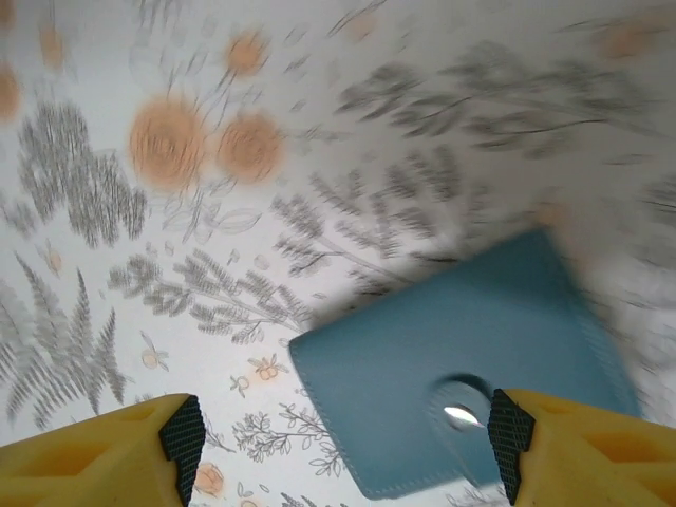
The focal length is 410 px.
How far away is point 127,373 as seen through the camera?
209mm

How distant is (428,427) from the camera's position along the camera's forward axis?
0.150m

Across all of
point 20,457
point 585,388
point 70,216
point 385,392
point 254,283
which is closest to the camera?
point 20,457

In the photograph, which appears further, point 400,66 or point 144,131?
point 144,131

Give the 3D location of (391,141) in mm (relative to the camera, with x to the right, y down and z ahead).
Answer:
(19, -43, 158)

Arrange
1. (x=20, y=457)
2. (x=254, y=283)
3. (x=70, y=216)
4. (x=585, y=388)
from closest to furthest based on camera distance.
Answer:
(x=20, y=457) < (x=585, y=388) < (x=254, y=283) < (x=70, y=216)

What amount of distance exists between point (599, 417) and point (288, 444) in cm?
14.6

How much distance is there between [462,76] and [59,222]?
0.666 ft

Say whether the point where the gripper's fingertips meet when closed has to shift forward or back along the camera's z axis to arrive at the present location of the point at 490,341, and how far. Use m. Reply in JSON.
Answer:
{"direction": "forward", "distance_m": 0.046}

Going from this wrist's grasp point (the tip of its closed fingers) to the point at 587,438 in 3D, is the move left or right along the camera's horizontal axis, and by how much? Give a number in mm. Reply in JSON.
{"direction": "right", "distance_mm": 40}

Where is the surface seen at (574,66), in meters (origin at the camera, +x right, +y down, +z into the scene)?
(0.079, -0.063, 0.138)

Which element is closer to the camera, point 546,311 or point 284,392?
point 546,311

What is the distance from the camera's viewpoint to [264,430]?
19.0 cm

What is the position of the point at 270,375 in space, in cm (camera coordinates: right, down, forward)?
(-3.2, 5.5, 18.5)

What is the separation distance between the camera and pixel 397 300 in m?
0.152

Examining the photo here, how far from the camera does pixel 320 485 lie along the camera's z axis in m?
0.185

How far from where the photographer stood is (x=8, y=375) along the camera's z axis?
0.766 ft

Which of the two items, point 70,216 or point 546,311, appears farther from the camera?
point 70,216

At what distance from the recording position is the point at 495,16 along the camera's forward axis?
0.142 m

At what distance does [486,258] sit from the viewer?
139mm

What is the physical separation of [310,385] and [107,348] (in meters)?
0.119

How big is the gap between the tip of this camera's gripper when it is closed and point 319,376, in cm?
6.8

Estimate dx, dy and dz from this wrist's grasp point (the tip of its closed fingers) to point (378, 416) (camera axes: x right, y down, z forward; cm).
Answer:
(1.3, 2.7, 6.4)

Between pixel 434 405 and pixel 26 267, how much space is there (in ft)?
0.721

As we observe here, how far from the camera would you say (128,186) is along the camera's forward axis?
0.194 metres

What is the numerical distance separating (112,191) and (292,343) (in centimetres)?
11.7

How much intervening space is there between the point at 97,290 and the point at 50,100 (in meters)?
0.097
